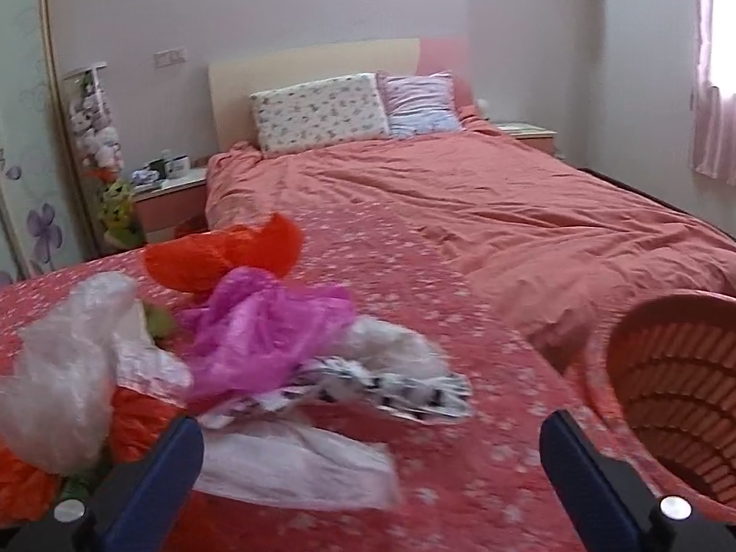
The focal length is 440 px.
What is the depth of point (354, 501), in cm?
17.4
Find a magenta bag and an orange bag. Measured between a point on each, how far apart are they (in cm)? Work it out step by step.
Magenta bag: at (258, 328), depth ≈ 27.3 cm
Orange bag: at (194, 263), depth ≈ 37.4 cm
Offset across the image ≈ 10.2 cm
Depth offset = 37.4 − 27.3 = 10.1 cm
Total distance = √(offset across the image² + depth offset²) = √(10.2² + 10.1²) = 14.4 cm
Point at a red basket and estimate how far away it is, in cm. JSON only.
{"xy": [734, 403], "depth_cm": 37.4}
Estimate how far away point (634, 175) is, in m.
2.732
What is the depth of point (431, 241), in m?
1.130
